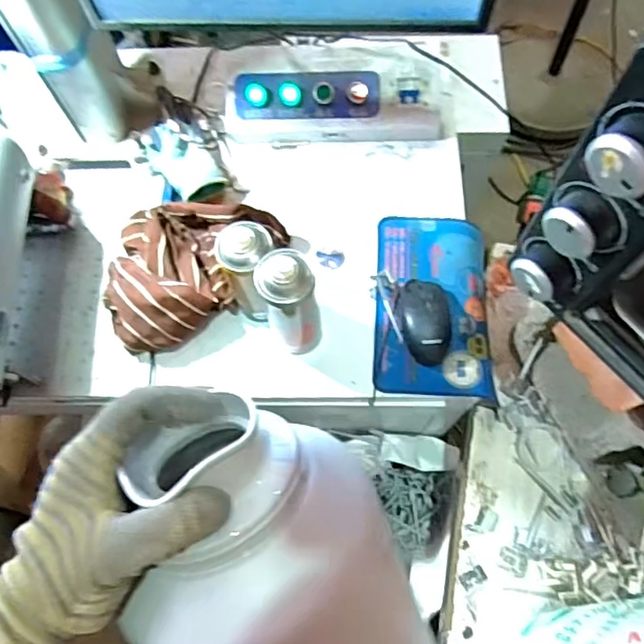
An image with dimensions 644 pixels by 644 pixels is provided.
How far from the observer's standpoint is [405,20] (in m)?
0.63

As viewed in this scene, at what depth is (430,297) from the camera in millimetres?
757

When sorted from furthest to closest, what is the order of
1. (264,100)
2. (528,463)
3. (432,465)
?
(432,465) > (264,100) > (528,463)

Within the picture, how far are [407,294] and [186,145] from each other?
0.40 meters

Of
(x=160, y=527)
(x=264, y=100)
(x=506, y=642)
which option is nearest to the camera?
(x=160, y=527)

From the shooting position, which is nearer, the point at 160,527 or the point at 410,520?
the point at 160,527

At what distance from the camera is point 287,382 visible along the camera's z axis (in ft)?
2.54

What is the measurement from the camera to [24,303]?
81.6cm

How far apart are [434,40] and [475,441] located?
668 millimetres

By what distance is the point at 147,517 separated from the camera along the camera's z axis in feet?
0.81

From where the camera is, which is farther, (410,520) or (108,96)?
(410,520)

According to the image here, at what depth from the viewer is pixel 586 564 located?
70.8 centimetres

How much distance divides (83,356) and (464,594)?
601 mm

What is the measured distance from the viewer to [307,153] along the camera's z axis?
89.9cm

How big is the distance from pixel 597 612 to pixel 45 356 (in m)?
0.76

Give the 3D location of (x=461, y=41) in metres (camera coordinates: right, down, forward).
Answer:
(0.311, -0.625, 1.259)

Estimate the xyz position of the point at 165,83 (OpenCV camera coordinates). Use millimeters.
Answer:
(-260, -397, 943)

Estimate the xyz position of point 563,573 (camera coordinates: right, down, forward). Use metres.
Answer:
(0.303, 0.315, 0.709)

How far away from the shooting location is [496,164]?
1394mm

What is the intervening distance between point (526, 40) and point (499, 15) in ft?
0.52

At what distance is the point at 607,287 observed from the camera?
0.49 metres

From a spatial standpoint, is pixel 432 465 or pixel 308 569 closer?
pixel 308 569

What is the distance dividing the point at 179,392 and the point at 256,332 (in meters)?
0.50
